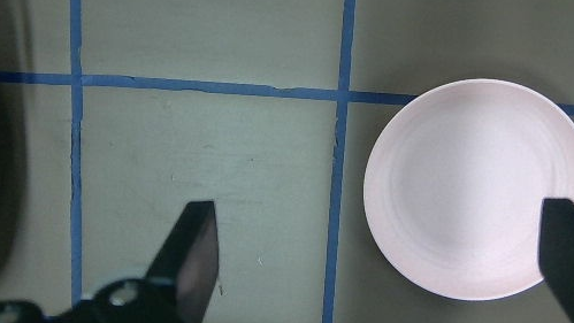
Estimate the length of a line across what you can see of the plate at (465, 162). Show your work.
True span ~ 19.8 cm
Edges: (408, 279), (541, 95)
Apparent span = sqrt((541 - 408)**2 + (279 - 95)**2) = 227 px
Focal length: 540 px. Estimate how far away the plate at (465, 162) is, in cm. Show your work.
Distance = focal length * true span / apparent span = 540 * 19.8 / 227 = 47.1 cm
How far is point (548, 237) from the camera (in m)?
0.140
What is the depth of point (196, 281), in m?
0.124
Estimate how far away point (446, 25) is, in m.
0.472
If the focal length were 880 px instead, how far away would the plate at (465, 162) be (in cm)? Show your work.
Distance = focal length * true span / apparent span = 880 * 19.8 / 227 = 76.8 cm
